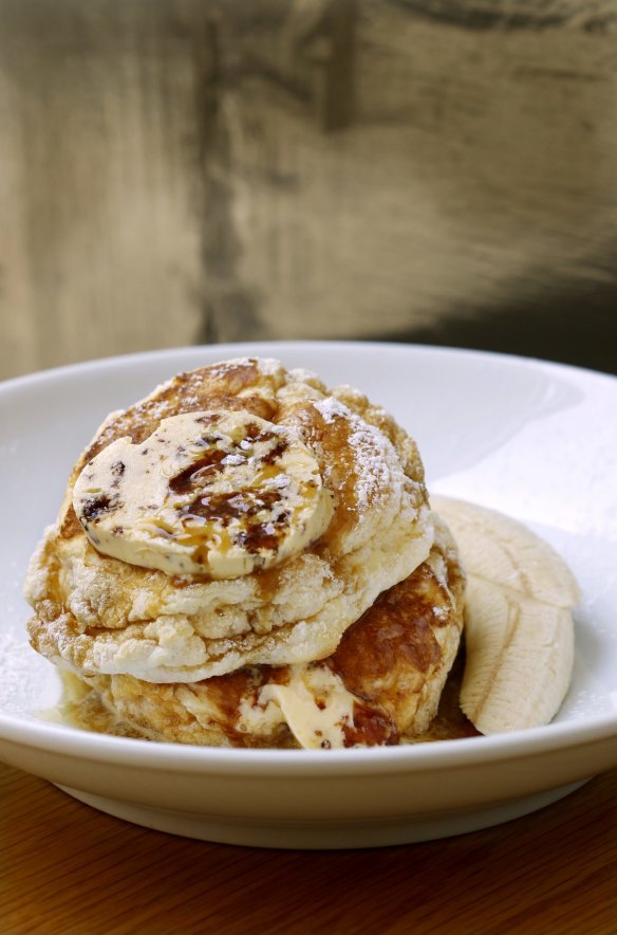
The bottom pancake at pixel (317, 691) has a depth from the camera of 16.5 in.
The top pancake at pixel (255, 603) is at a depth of 16.4 in.
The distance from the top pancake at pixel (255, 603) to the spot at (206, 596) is 0.5 in.
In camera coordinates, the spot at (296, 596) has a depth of 16.3 in.
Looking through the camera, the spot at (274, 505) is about 16.4 in away.
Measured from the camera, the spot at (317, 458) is 17.2 in away.
